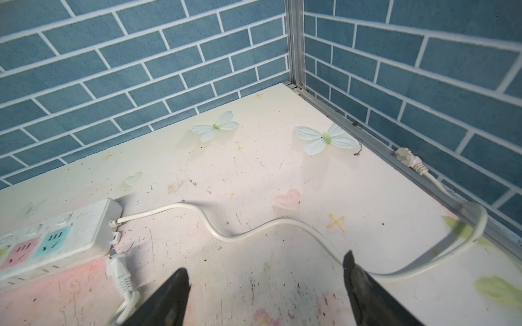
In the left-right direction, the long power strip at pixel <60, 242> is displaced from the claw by 26.8 centimetres to the left.
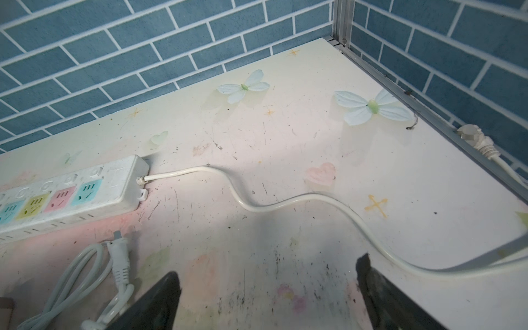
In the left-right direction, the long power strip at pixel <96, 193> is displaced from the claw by 23.4 centimetres to the left.
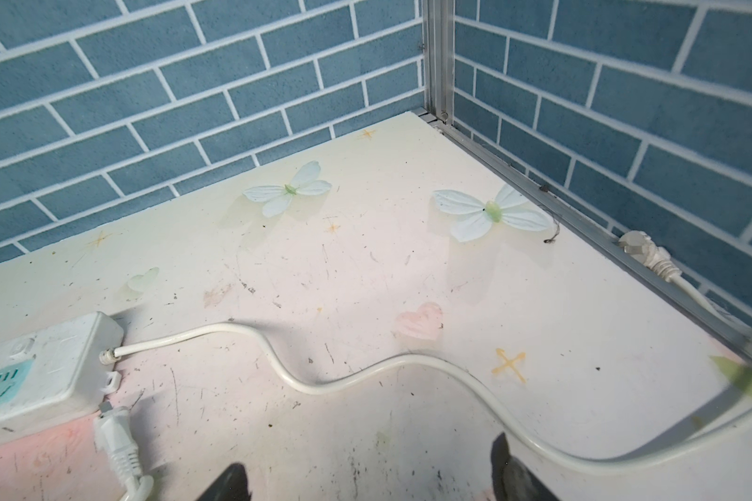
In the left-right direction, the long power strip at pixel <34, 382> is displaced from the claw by 24.9 centimetres to the left.
